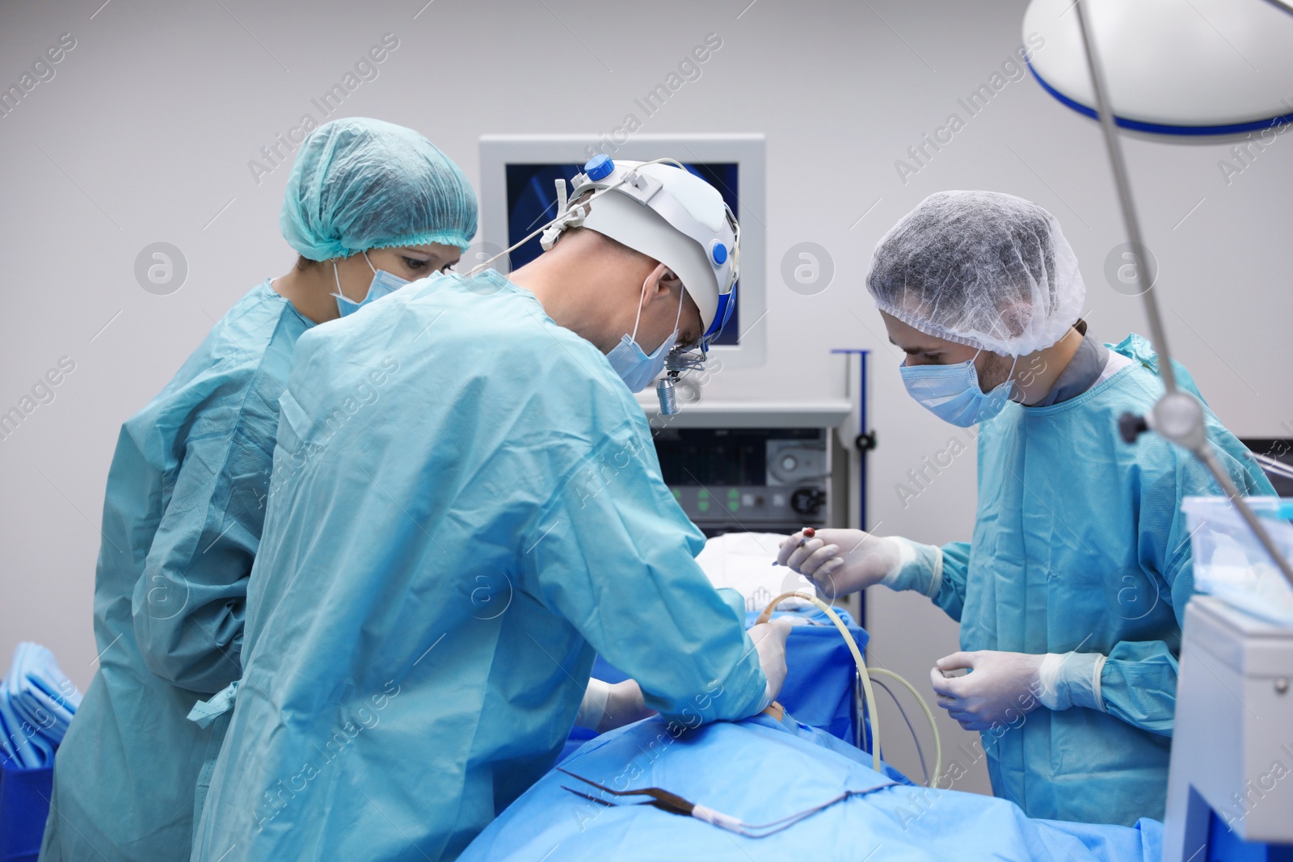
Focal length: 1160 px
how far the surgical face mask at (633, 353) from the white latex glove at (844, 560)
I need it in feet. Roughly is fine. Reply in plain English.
That's roughly 2 feet.
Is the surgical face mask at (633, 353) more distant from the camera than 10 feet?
No
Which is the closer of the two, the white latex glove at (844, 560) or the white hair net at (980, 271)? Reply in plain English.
Looks like the white hair net.
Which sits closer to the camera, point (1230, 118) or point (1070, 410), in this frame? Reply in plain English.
Point (1230, 118).
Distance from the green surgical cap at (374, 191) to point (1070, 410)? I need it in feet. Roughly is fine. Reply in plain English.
Estimated: 3 feet.
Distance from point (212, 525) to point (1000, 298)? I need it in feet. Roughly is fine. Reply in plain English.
Looks like 3 feet.
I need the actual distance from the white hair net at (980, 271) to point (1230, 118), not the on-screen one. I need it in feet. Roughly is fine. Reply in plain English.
Just about 1 foot.
